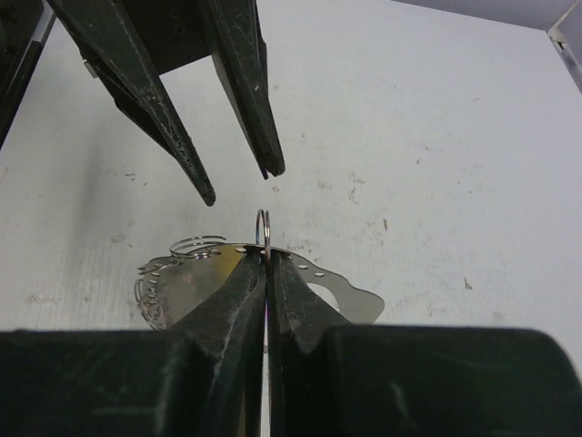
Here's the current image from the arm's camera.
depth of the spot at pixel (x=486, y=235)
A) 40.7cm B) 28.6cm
A) 40.7cm

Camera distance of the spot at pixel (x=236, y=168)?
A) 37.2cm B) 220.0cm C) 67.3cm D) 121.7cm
A) 37.2cm

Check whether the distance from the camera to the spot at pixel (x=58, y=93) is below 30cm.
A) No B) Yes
A) No

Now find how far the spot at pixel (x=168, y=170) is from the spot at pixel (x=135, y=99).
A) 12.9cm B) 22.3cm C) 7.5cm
B) 22.3cm

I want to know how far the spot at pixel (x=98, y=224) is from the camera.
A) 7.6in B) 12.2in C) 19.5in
B) 12.2in

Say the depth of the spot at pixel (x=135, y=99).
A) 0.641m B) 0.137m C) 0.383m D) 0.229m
B) 0.137m

